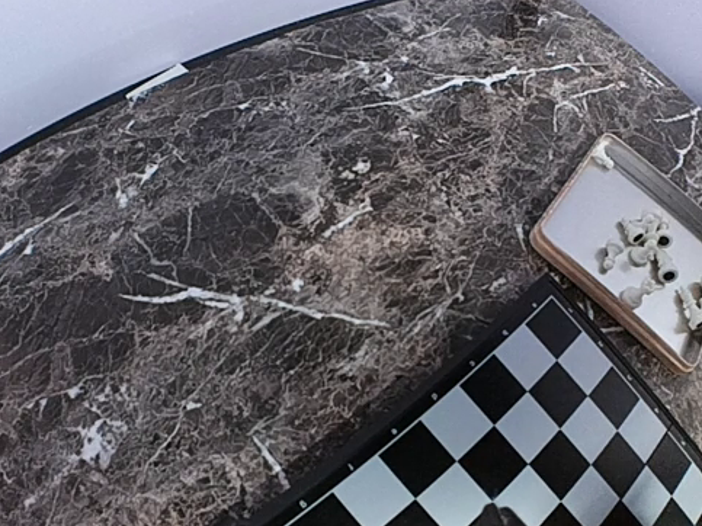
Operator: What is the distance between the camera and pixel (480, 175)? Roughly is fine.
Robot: Estimated at 0.38 meters.
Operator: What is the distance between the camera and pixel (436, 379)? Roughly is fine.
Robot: Estimated at 0.28 meters.
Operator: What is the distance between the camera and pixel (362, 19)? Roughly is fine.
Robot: Estimated at 0.46 meters.
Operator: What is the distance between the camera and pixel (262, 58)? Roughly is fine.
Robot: Estimated at 0.42 meters.
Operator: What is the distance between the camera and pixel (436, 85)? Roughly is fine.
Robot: Estimated at 0.43 meters.
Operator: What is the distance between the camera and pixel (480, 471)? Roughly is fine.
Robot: Estimated at 0.26 meters.
